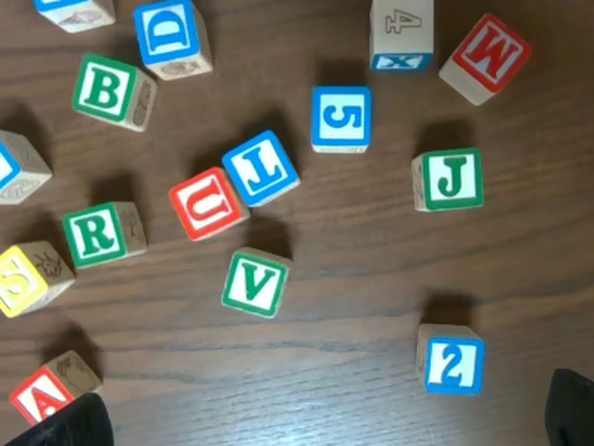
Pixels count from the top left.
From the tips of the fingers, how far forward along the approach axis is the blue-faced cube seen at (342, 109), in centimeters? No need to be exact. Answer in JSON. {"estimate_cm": 18}
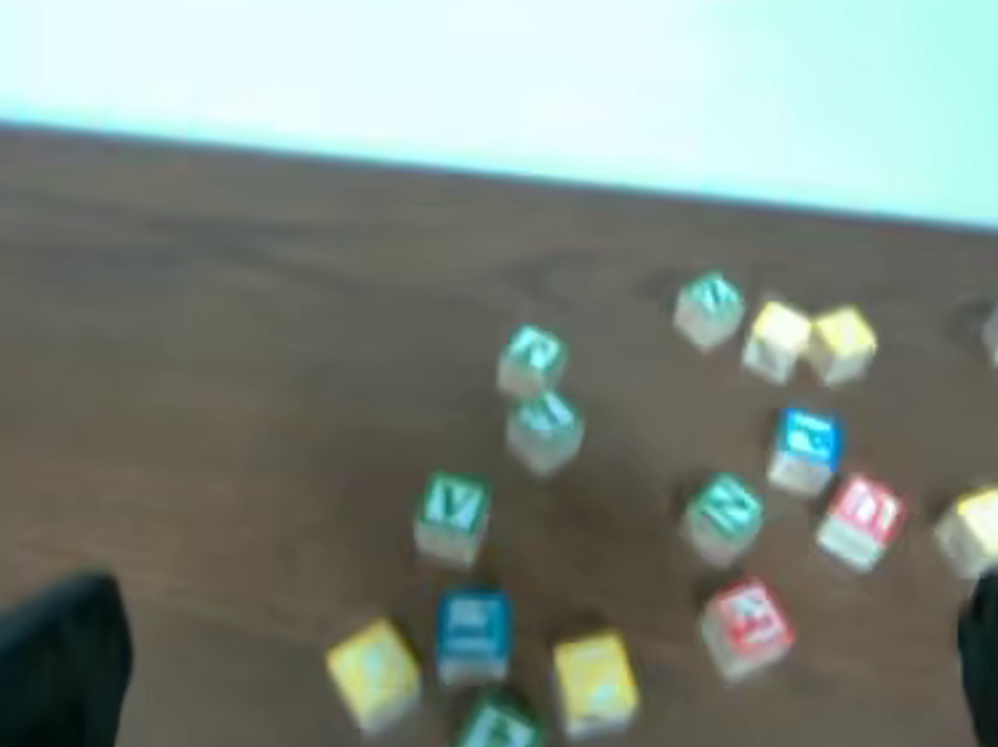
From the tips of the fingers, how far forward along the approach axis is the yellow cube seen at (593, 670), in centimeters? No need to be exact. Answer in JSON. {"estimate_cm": 20}
